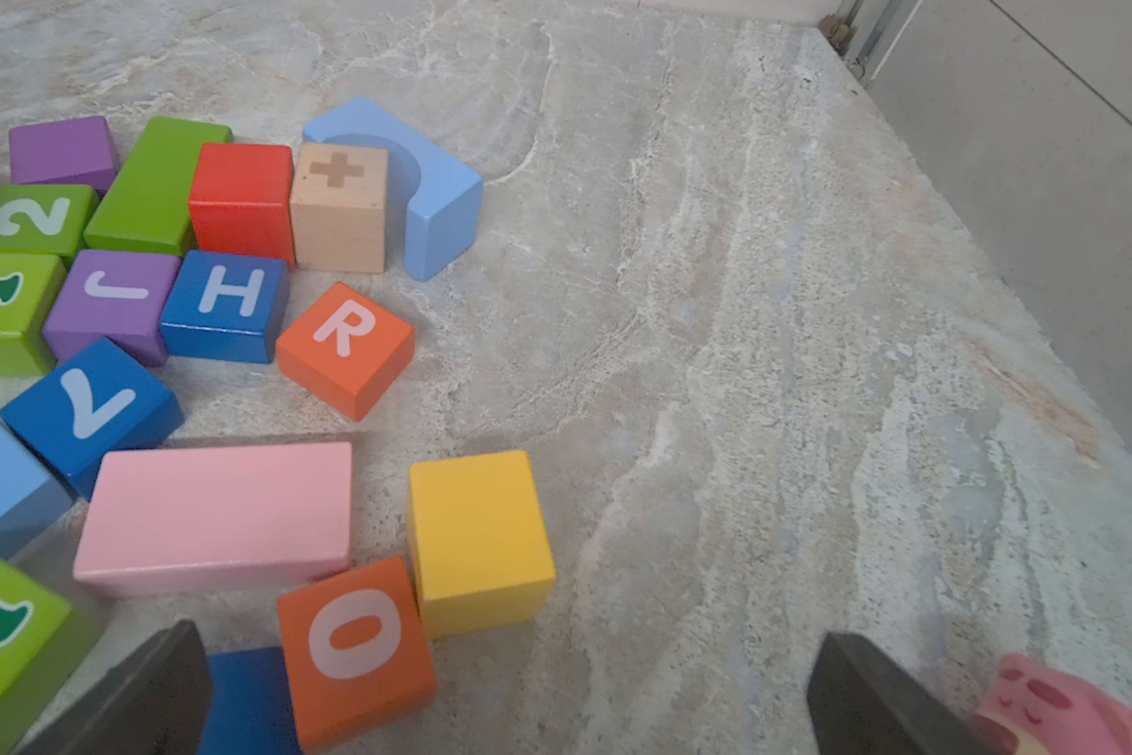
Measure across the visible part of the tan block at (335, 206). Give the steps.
Real size ~ 3.0 cm
Opposite edges: (290, 205), (384, 209)
Size in pixels = sqrt((384 - 290)**2 + (209 - 205)**2) = 94 px
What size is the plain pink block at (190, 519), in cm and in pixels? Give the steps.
Real size ~ 6.1 cm
Opposite edges: (84, 524), (350, 514)
Size in pixels = sqrt((350 - 84)**2 + (524 - 514)**2) = 266 px
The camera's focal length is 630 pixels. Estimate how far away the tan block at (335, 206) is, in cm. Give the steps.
Distance = focal length * real size / size in pixels = 630 * 3.0 / 94 = 20.1 cm
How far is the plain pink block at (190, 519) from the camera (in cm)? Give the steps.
Distance = focal length * real size / size in pixels = 630 * 6.1 / 266 = 14.4 cm
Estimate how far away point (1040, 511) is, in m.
0.210
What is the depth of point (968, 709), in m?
0.168
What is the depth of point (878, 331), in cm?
25.1
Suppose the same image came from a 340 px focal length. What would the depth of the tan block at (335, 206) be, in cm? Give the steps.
Distance = focal length * real size / size in pixels = 340 * 3.0 / 94 = 10.9 cm
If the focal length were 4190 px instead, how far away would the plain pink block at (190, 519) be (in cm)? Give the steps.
Distance = focal length * real size / size in pixels = 4190 * 6.1 / 266 = 96.1 cm
